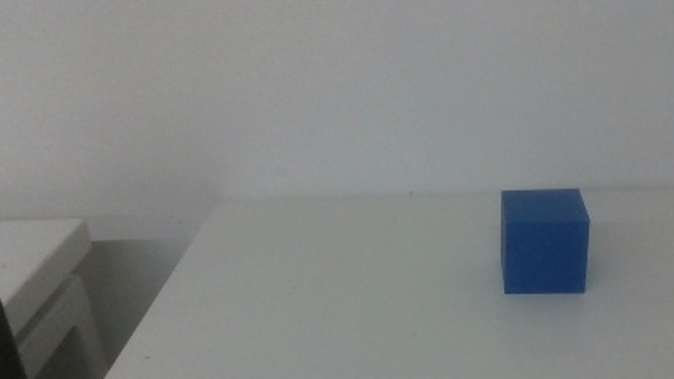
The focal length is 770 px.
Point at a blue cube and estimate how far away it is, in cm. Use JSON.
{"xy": [542, 213], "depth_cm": 45.9}
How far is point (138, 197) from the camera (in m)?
0.65
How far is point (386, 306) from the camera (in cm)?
48.1
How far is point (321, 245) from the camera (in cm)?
56.4
